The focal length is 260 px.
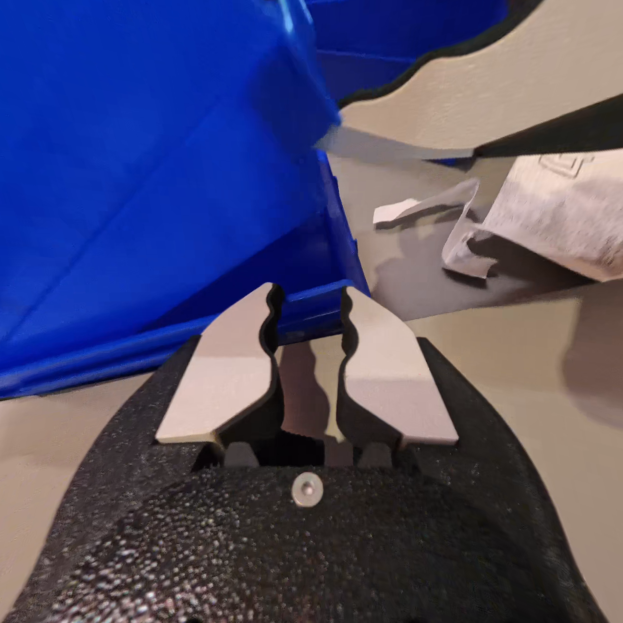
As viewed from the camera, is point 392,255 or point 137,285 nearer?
point 137,285

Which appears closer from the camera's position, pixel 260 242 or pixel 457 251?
pixel 260 242

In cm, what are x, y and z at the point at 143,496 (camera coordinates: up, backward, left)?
(-3.6, -5.1, 3.3)

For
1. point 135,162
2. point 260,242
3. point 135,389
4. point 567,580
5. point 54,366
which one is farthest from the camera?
point 135,389

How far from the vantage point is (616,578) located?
109mm

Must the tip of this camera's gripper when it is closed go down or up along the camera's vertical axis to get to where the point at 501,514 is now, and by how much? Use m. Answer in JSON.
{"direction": "down", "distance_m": 0.050}

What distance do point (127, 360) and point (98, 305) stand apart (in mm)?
63

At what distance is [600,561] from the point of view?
11.2 centimetres

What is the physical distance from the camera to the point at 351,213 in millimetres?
315

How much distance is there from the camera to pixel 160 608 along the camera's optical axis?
3.6 cm

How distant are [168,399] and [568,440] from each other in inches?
7.12

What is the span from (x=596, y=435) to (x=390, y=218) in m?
0.232

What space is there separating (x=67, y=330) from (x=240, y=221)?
12.3 cm

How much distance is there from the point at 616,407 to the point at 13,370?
33.7cm

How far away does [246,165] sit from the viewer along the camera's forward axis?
0.259 ft

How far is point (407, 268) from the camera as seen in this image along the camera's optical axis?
272 mm

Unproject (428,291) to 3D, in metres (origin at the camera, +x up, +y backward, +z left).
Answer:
(0.020, -0.257, -0.115)

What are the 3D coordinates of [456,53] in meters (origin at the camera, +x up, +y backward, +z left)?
(0.062, -0.062, -0.035)

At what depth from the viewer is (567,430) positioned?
0.132 m

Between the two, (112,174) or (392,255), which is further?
(392,255)

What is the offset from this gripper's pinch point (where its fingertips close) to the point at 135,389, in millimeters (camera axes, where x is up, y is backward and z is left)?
(-70, -55, 133)

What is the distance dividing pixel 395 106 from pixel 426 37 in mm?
240

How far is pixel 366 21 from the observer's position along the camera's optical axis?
0.233 meters

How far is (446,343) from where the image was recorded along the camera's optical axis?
0.161 metres

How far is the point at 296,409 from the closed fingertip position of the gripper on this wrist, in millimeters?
77

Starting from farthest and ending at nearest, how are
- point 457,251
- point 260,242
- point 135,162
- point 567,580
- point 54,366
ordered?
point 457,251, point 54,366, point 260,242, point 135,162, point 567,580

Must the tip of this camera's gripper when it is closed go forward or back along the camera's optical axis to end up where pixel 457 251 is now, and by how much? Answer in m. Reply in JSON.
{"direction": "forward", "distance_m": 0.101}
